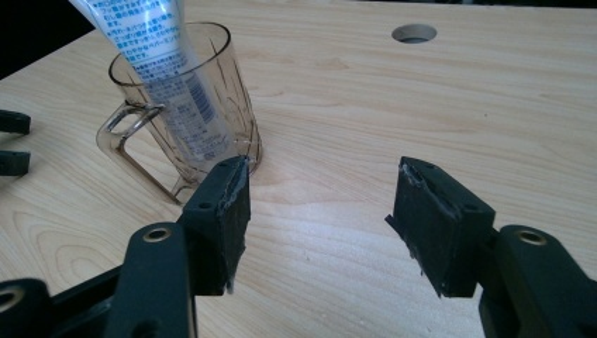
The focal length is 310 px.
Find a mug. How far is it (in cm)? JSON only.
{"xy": [202, 137], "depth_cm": 19.8}
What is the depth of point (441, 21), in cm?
36.3
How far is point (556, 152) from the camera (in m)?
0.212
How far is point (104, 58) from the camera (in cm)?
45.4
